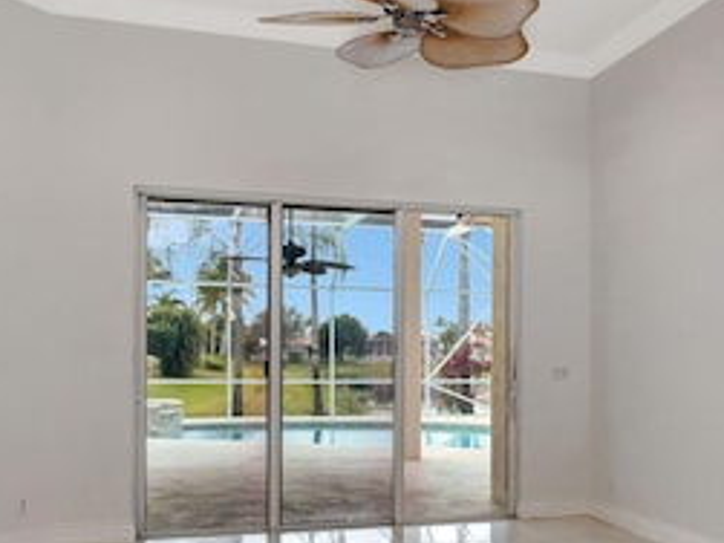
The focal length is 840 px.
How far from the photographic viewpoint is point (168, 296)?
6033 mm

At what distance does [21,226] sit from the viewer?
5.48m

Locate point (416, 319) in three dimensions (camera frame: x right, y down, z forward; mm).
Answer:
(606, 530, 8781)

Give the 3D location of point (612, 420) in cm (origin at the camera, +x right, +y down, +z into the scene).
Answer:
(187, 111, 596)

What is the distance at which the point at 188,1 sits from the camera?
581cm

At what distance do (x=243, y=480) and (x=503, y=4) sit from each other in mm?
5143

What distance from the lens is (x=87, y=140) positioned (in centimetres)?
575

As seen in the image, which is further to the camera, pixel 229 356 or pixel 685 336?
pixel 229 356

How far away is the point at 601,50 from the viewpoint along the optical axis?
20.5ft

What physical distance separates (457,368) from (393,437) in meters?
3.82

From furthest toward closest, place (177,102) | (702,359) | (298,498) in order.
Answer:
(298,498) > (177,102) > (702,359)

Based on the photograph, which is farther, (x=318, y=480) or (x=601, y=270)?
(x=318, y=480)

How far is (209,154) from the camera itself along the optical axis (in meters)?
5.93

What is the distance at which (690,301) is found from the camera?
16.7ft

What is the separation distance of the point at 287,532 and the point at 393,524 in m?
0.77

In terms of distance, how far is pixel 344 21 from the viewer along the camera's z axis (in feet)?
12.4

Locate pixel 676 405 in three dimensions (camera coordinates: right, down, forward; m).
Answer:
(2.03, 0.87, 5.16)

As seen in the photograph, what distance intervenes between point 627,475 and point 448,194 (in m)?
2.41

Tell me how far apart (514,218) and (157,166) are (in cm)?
259

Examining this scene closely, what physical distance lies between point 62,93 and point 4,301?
139 centimetres

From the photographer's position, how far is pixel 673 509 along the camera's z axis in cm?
511

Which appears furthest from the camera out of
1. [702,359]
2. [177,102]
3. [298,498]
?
[298,498]
